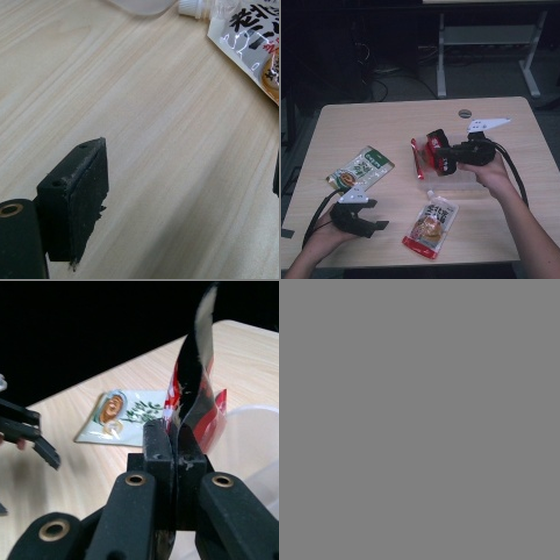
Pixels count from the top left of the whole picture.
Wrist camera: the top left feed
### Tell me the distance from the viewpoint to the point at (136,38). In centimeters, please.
Maybe 18.9 cm.

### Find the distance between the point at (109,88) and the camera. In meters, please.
Approximately 0.169 m.

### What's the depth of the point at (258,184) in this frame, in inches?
The depth is 5.4 in.

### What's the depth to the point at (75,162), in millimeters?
It's roughly 83 mm from the lens.

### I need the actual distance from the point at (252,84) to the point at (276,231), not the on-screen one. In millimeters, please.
Roughly 99 mm.

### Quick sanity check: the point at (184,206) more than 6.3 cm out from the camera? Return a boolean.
true

